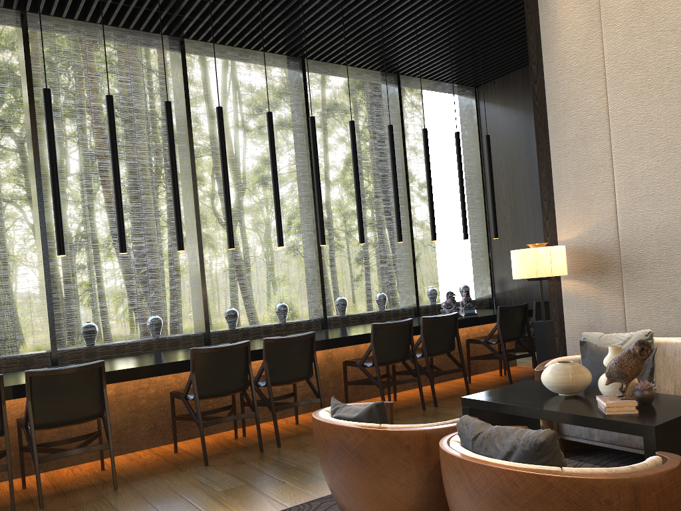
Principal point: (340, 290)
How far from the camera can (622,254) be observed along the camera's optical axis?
157 inches

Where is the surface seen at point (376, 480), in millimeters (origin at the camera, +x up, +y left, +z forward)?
(-771, -145, 2395)

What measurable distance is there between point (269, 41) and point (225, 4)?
877 millimetres

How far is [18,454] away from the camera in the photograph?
4.21 metres

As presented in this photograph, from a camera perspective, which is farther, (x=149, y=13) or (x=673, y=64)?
(x=149, y=13)

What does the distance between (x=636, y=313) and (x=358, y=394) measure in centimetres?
280

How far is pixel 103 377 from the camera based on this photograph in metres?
3.82

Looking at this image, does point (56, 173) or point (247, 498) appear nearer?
point (247, 498)

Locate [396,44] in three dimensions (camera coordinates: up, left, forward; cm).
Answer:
(289, -66, 694)

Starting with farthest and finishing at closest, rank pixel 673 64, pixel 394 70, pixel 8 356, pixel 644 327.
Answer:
pixel 394 70 > pixel 8 356 > pixel 644 327 > pixel 673 64

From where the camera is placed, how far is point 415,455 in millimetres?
2352

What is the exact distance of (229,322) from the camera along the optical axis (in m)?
6.51

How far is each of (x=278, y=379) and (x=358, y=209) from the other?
2197 millimetres

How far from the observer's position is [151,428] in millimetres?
4740

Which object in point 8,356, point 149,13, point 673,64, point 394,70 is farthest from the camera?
point 394,70

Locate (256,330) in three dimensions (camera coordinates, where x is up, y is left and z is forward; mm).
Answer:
(-454, 956, 6690)

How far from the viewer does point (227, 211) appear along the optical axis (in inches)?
205

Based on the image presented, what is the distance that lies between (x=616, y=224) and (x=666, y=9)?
1346 millimetres

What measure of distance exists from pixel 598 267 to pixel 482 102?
17.4ft

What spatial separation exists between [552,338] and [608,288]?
20.1 inches

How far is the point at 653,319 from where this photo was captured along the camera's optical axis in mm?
3849

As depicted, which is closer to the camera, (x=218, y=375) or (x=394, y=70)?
(x=218, y=375)

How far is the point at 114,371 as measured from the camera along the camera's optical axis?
4279 mm
